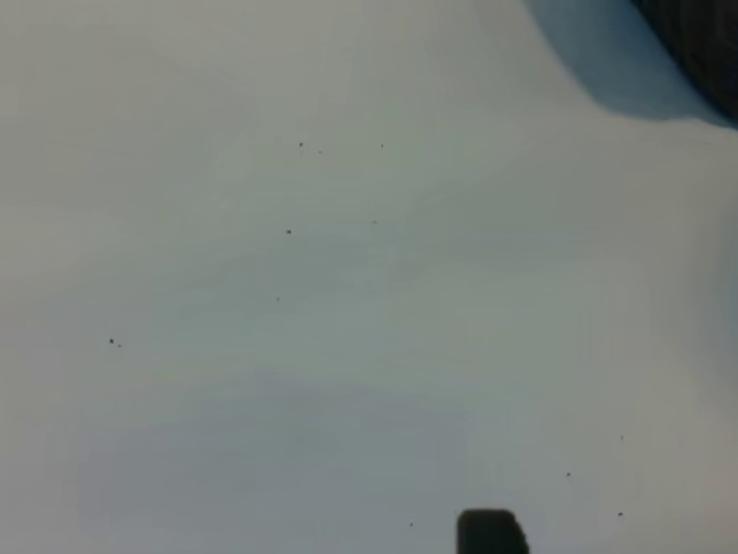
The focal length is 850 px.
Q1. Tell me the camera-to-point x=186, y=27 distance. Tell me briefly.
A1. Seen from the camera, point x=186, y=27 lies at a depth of 44.9 centimetres.

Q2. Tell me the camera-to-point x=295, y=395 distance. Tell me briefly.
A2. Seen from the camera, point x=295, y=395 lies at a depth of 33.7 centimetres.

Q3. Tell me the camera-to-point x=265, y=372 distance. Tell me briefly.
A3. Seen from the camera, point x=265, y=372 lies at a depth of 34.2 centimetres.

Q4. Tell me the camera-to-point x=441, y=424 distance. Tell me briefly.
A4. Seen from the camera, point x=441, y=424 lies at a depth of 33.2 centimetres.

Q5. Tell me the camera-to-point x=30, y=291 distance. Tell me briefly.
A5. Seen from the camera, point x=30, y=291 lies at a depth of 36.0 centimetres.

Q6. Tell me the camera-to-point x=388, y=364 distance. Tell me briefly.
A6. Seen from the camera, point x=388, y=364 lies at a depth of 34.5 centimetres.

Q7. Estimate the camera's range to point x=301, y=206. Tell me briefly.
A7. The estimated depth of point x=301, y=206 from the camera is 38.8 centimetres.

